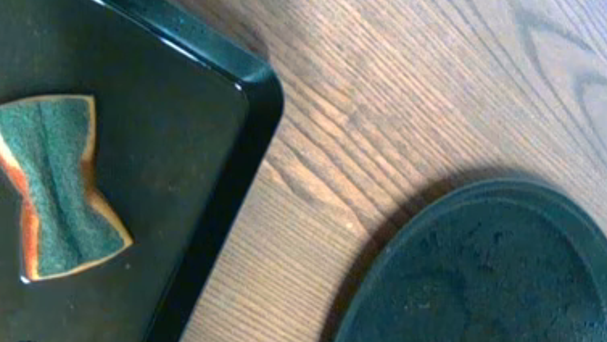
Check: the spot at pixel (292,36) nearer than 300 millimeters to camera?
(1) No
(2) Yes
(1)
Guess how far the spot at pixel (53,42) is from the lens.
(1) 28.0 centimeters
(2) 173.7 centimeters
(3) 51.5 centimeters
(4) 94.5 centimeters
(1)
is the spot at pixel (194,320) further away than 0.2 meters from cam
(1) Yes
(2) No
(1)
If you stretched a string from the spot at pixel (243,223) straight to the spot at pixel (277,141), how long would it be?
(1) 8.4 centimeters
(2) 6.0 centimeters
(2)
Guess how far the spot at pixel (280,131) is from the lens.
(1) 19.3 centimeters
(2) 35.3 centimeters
(2)
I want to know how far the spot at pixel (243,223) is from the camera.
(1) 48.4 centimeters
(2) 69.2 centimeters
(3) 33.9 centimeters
(3)
